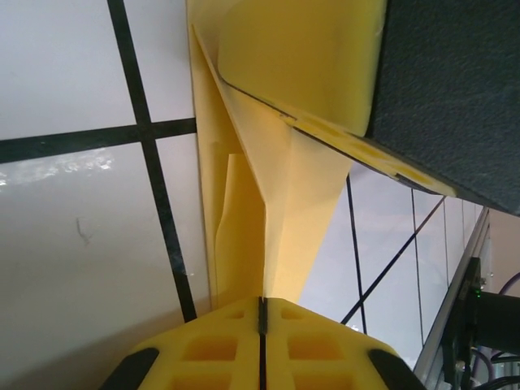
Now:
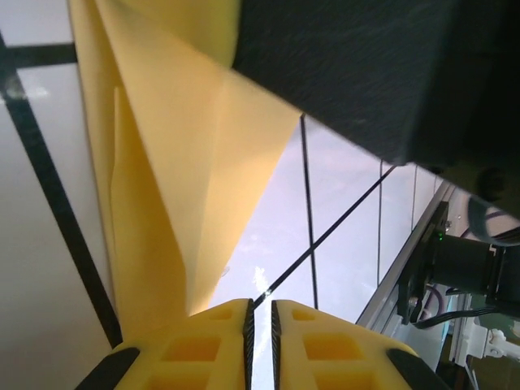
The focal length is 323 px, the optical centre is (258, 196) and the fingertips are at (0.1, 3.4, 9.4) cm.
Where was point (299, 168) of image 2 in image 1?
[347, 220]
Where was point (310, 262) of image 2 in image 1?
[361, 316]
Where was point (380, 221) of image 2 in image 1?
[418, 277]
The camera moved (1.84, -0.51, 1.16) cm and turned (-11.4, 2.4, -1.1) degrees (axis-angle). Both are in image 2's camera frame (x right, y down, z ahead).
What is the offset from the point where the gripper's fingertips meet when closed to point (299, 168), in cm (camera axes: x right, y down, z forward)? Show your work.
Same point in image 1: (347, 220)
Lens distortion: small
Corrected for the turn = (347, 220) rotated by (11.4, -2.4, 1.1) degrees = (333, 157)
Shift in x = 333 - 299 = 34 px
Pixels from centre = 333 - 258 = 75 px
Depth = (focal length * move right - pixels from centre * move ahead) / shift = (323 * 1.84 - 75 * 1.16) / 34 = (594.32 - 87) / 34 = 507.32 / 34 = 14.9 cm
Right of the camera = (x - centre x) * depth / focal length = (299 - 258) * 14.9 / 323 = 1.9 cm
Down from the camera = (y - centre y) * depth / focal length = (168 - 196) * 14.9 / 323 = -1.3 cm
Offset = (right, down, depth) - fingertips = (1.9, -1.3, 14.9) - (0.1, 3.4, 9.4) = (1.8, -4.7, 5.5) cm
Would closing now pinch that exact spot? no
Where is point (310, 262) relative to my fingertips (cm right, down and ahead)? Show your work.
Same point in image 1: (361, 316)
Lens distortion: small
Corrected for the turn = (361, 316) rotated by (11.4, -2.4, 1.1) degrees = (340, 248)
Shift in x = 340 - 310 = 30 px
Pixels from centre = 340 - 258 = 82 px
Depth = (focal length * move right - pixels from centre * move ahead) / shift = (323 * 1.84 - 82 * 1.16) / 30 = (594.32 - 95.12) / 30 = 499.2 / 30 = 16.6 cm
Right of the camera = (x - centre x) * depth / focal length = (310 - 258) * 16.6 / 323 = 2.7 cm
Down from the camera = (y - centre y) * depth / focal length = (262 - 196) * 16.6 / 323 = 3.4 cm
Offset = (right, down, depth) - fingertips = (2.7, 3.4, 16.6) - (0.1, 3.4, 9.4) = (2.6, 0.0, 7.2) cm
Would closing now pinch that exact spot? no
